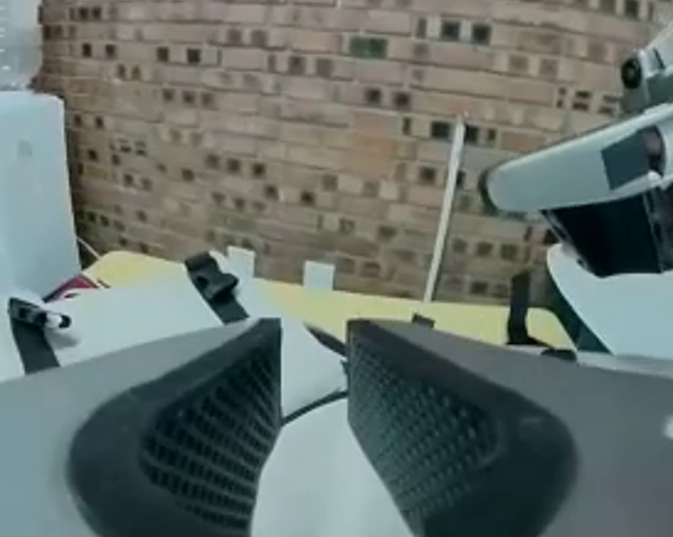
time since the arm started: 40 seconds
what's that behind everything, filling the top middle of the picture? a brick wall
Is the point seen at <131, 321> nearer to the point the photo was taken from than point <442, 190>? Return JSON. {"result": true}
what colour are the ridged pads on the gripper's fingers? they're black.
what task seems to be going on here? it's not clear, the gripper is just held open over some white things with black straps.
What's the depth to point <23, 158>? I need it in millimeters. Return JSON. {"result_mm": 808}
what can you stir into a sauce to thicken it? a cornstarch slurry
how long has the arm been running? 40 seconds
